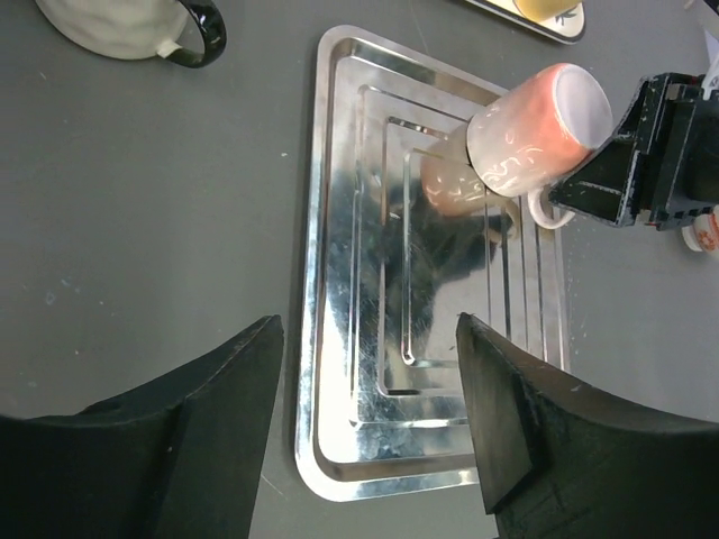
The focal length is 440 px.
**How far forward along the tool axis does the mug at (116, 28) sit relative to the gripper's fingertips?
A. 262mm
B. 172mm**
B

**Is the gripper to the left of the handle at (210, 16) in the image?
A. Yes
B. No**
B

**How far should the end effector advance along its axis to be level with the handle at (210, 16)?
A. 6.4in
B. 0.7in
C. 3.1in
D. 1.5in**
A

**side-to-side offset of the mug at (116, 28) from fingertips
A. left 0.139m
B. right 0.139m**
A

